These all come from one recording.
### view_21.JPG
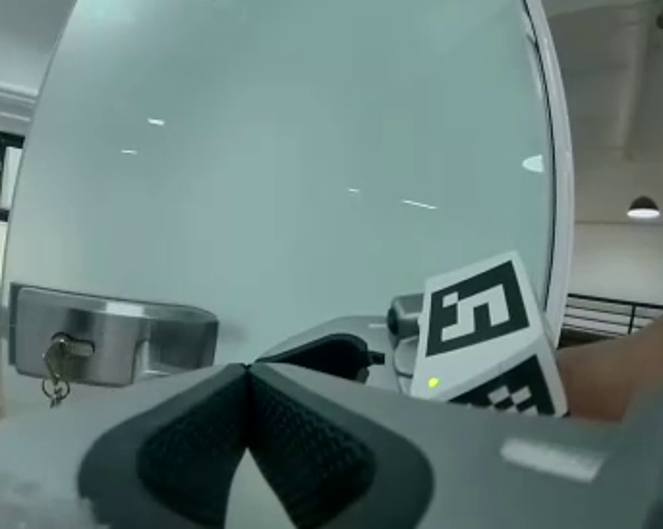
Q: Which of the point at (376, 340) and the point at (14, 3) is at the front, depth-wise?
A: The point at (376, 340)
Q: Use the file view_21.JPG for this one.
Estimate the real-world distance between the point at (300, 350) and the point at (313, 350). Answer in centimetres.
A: Approx. 1.1 centimetres
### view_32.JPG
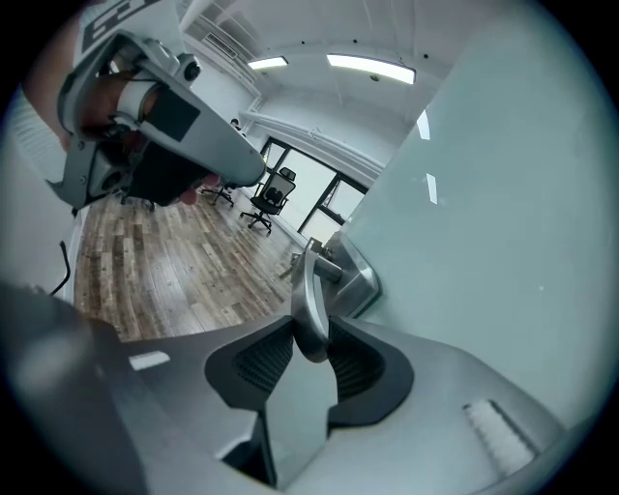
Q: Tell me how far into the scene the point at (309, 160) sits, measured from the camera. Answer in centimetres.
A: Approx. 309.5 centimetres
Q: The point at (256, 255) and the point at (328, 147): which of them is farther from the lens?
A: The point at (328, 147)
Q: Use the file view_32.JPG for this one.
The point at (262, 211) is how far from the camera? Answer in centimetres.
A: Approx. 235.7 centimetres
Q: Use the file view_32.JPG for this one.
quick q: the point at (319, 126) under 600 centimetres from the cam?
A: Yes
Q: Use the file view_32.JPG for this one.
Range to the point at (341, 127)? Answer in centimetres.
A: Approx. 243.0 centimetres
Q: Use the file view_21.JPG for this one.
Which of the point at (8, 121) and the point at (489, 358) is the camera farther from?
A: The point at (8, 121)
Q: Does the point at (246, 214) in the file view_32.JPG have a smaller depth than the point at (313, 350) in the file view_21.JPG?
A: No
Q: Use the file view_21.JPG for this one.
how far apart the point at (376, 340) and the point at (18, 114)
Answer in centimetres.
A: Approx. 333.4 centimetres
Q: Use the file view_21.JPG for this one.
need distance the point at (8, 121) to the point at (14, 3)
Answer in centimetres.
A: Approx. 124.4 centimetres
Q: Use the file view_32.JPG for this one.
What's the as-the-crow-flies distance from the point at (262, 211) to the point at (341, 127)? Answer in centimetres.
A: Approx. 230.2 centimetres
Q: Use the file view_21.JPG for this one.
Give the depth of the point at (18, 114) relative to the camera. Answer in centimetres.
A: Approx. 140.4 centimetres
